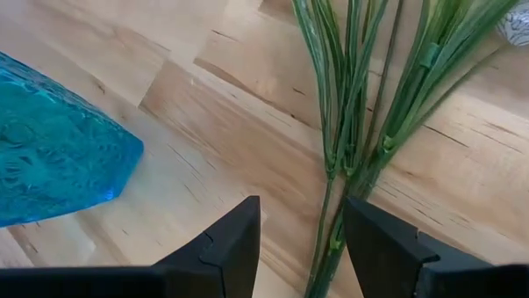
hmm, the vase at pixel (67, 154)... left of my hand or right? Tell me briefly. I'd say left.
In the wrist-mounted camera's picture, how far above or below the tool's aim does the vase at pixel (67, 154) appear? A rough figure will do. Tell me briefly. It's 1 centimeter up.
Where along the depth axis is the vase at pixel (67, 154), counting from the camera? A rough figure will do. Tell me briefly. Its depth is about 13 centimeters.
